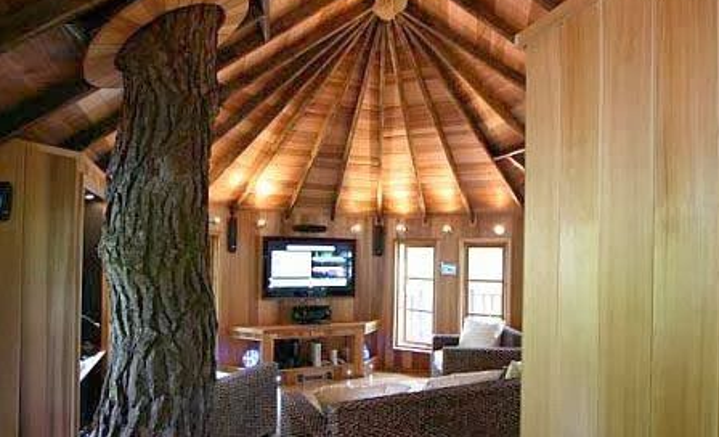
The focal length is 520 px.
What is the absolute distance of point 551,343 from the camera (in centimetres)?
103

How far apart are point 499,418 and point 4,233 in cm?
319

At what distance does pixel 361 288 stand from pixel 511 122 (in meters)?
3.43

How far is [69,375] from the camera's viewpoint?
10.5 feet

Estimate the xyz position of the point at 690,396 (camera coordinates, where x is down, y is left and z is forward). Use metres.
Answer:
(0.26, -0.48, 0.72)

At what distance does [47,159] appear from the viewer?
3.12 metres

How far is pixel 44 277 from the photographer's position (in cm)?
307

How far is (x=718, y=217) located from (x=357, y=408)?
107 inches

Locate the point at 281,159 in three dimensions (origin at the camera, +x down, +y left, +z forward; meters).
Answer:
(-0.71, 0.94, 6.36)

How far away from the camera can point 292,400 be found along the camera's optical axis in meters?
3.49

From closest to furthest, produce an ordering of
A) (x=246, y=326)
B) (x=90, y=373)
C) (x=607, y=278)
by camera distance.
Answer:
(x=607, y=278)
(x=90, y=373)
(x=246, y=326)

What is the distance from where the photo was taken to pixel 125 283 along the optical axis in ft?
6.85

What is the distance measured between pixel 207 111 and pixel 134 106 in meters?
0.29

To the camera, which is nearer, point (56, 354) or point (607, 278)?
point (607, 278)

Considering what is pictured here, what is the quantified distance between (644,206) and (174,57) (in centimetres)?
191

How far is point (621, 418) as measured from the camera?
0.84 metres

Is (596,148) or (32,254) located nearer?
(596,148)

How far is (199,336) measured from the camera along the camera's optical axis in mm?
2161

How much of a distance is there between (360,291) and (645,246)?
6676 mm

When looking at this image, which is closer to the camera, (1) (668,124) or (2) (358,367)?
(1) (668,124)

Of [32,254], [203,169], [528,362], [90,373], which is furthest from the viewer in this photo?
[90,373]

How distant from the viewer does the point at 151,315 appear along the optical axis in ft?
6.82

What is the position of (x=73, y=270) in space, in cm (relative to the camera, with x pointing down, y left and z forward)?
(32, 176, 322)
